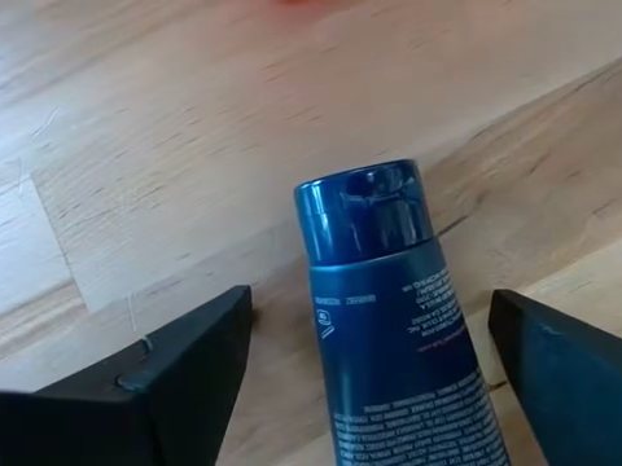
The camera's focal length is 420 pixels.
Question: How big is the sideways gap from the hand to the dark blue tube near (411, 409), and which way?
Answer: Right: 0.3 inches

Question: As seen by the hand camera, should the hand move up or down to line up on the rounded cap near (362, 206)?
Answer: Up

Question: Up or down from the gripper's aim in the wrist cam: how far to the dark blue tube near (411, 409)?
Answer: Down: 0.4 inches

